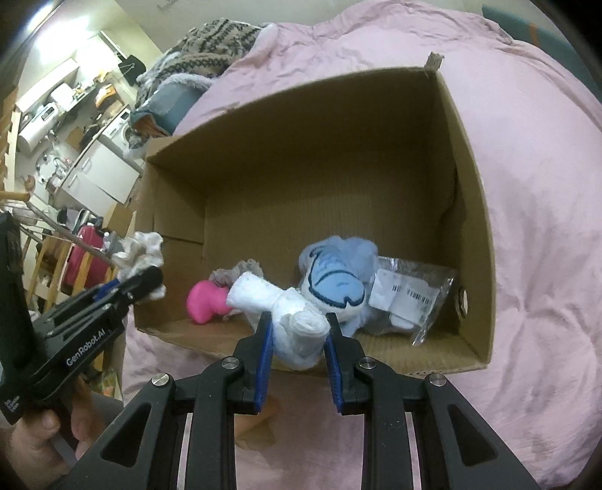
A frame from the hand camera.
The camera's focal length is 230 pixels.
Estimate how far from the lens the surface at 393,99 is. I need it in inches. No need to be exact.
about 5 in
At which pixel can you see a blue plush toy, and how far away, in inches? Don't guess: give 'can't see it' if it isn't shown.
336,279, 6 in
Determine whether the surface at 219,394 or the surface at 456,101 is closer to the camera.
the surface at 219,394
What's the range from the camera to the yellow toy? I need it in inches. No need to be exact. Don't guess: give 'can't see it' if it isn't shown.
can't see it
